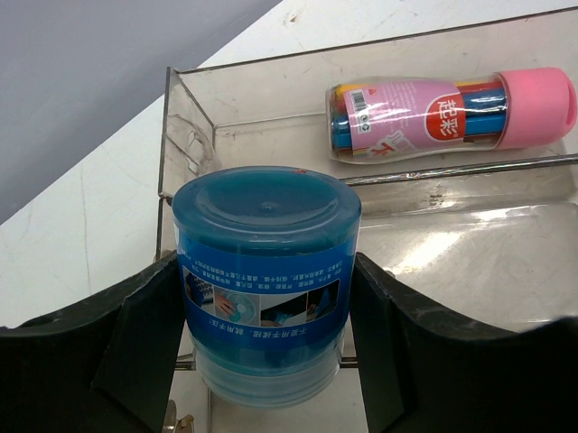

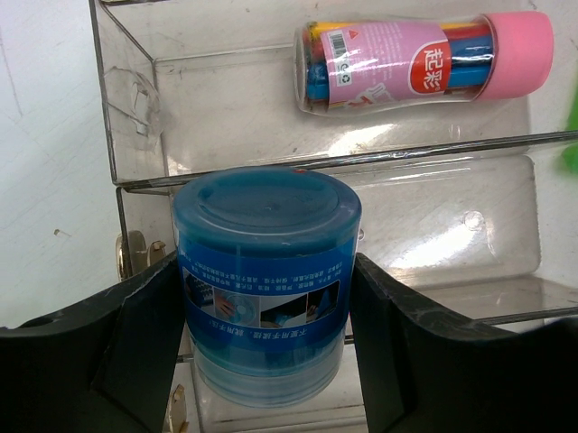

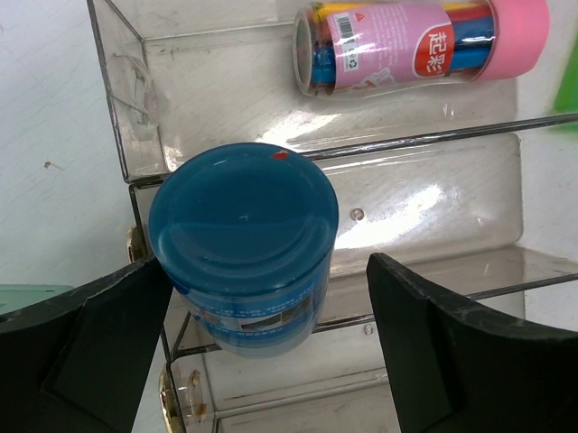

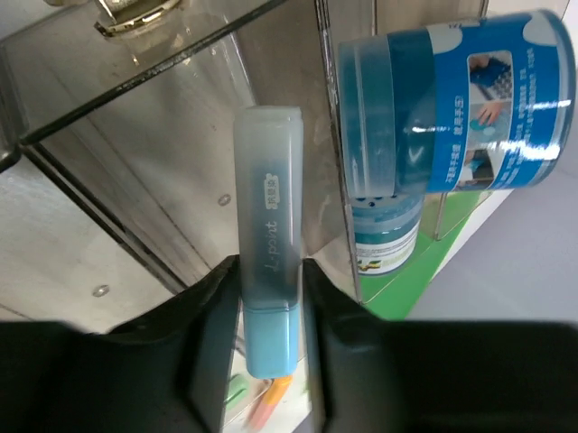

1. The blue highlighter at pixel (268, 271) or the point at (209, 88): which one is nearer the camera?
The blue highlighter at pixel (268, 271).
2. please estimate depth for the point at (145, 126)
148 mm.
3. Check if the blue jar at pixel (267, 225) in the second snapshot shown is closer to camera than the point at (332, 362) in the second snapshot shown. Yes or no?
Yes.
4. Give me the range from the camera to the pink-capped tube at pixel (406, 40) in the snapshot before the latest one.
166 mm.
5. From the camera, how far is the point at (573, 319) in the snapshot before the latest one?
250 mm.
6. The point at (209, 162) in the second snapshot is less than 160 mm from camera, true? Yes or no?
No.
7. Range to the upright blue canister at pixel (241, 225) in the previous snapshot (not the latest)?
112 mm.
